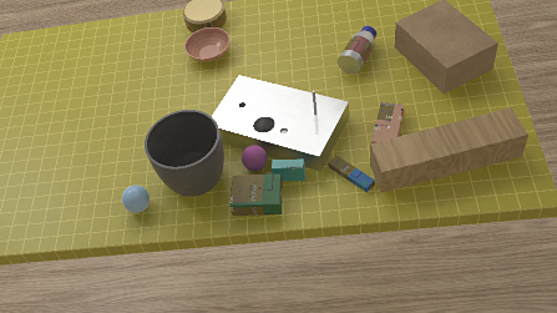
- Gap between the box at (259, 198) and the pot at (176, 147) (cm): 2.2 cm
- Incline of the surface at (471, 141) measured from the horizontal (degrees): 1 degree
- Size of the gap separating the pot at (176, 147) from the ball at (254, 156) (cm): 2.9 cm
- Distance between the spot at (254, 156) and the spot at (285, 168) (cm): 5.6 cm
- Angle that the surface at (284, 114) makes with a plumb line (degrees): 90 degrees
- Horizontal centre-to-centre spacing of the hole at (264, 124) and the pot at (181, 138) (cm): 13.9 cm
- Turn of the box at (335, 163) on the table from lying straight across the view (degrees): 45 degrees
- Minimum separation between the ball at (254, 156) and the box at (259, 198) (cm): 1.9 cm
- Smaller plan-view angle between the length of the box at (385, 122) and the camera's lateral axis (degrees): 75 degrees
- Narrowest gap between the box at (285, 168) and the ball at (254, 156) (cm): 1.4 cm
